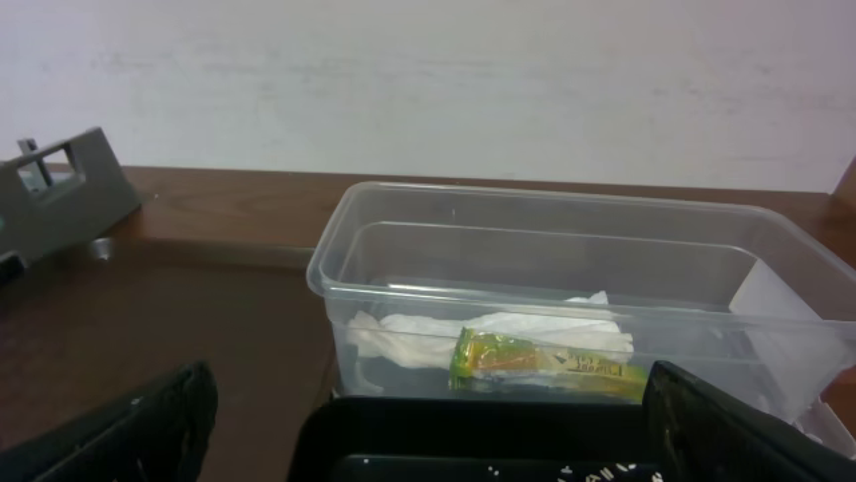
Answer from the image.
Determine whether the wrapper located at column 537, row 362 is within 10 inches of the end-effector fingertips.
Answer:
yes
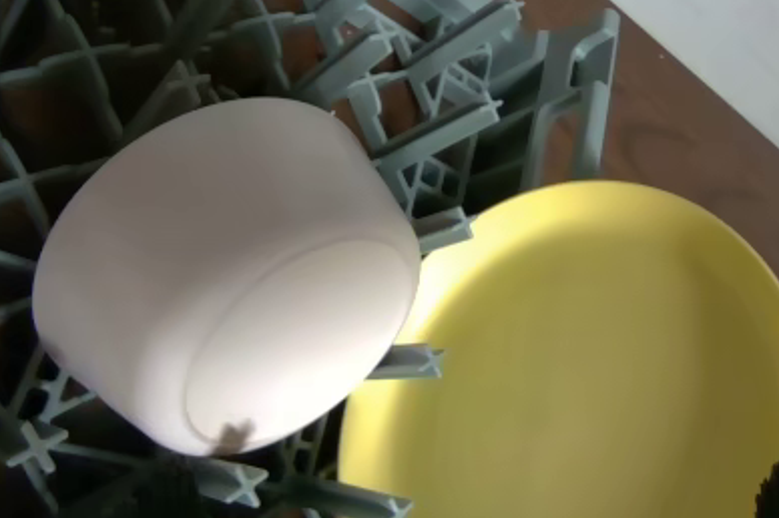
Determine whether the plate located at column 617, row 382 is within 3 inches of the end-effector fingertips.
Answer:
no
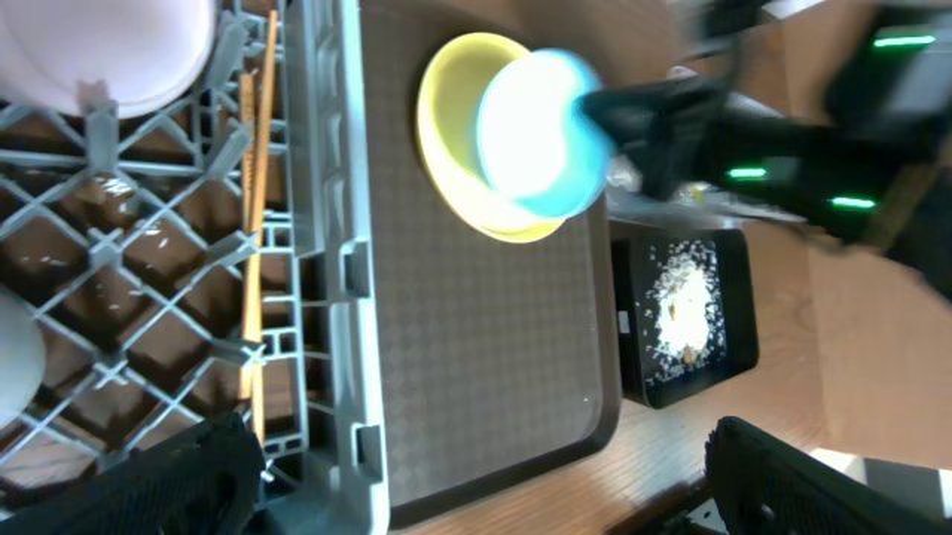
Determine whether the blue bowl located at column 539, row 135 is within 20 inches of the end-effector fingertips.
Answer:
yes
